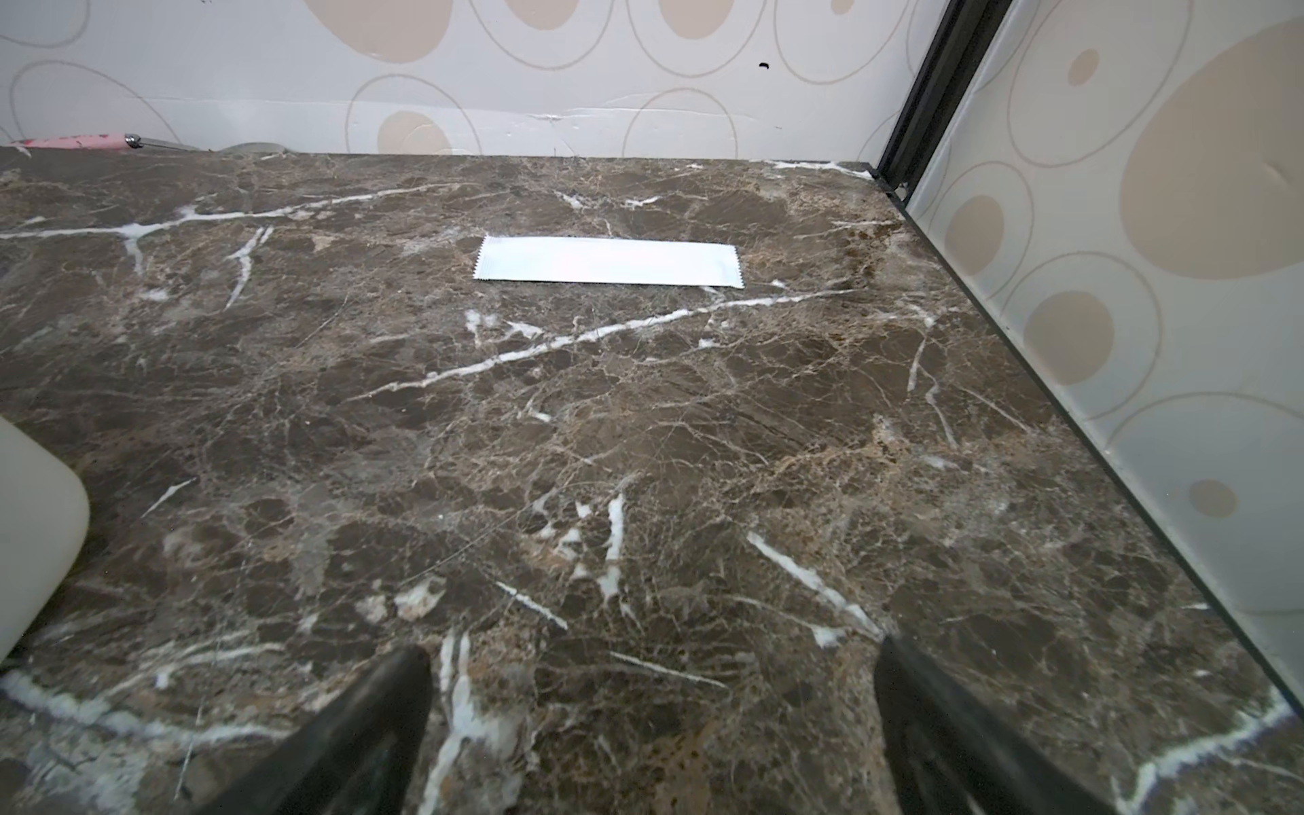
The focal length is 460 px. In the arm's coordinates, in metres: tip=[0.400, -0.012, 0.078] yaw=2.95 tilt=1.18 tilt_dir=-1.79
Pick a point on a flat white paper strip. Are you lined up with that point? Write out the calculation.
Flat white paper strip: at (609, 259)
Spot straight below the gripper: (638, 721)
Offset right in the picture ≈ -0.024 m
Offset up in the picture ≈ 0.224 m
Picture right, in the arm's axes = (cos(yaw), sin(yaw)) = (cos(2.95), sin(2.95)) = (-0.982, 0.190)
Picture up, in the arm's axes = (-sin(yaw), cos(yaw)) = (-0.190, -0.982)
Move = offset right × picture right + offset up × picture up = -0.024 × (-0.982, 0.190) + 0.224 × (-0.190, -0.982) = (-0.019, -0.225) m
Target = tip + move = (0.400, -0.012) + (-0.019, -0.225) = (0.381, -0.237) m
Length of the move = √((-0.019)² + (-0.225)²) = 0.226 m
Lined up (within 0.02 m)? 0.226 ≥ 0.02, so no
